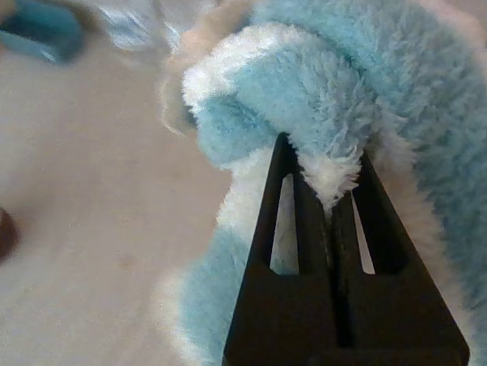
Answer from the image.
What's the minimum gripper opening that fits around the small blue tray at pixel (41, 32)? 7.4 cm
Along the viewing direction, how far away is the small blue tray at pixel (41, 32)? 59.1 cm
